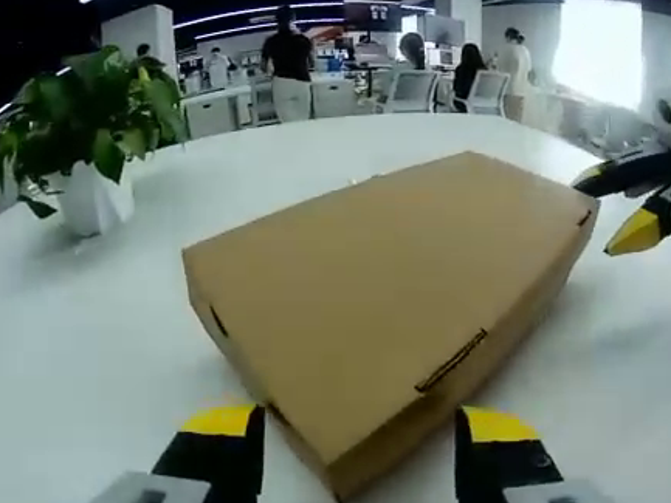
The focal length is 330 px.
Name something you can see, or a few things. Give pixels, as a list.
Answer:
- white table (36, 352)

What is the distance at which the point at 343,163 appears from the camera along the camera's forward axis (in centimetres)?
58.0

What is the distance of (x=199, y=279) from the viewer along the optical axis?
0.157 metres

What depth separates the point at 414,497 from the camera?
136 mm

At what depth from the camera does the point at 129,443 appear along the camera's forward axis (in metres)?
0.164

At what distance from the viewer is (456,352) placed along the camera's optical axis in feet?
0.358

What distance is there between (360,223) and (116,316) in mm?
266

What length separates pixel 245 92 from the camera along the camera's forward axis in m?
2.698

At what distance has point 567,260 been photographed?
186 millimetres

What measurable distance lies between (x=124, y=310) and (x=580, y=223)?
1.350 feet

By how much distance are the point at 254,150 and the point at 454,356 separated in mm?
703

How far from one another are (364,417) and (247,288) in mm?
80

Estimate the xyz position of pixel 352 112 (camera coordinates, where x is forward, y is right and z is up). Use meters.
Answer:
(2.848, 0.142, 1.299)

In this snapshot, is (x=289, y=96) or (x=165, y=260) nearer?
(x=165, y=260)

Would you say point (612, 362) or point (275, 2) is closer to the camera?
point (612, 362)

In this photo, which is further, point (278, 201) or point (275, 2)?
point (275, 2)

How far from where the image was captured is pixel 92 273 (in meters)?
0.343

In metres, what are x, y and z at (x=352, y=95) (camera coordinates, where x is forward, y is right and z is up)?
(2.772, 0.137, 1.446)
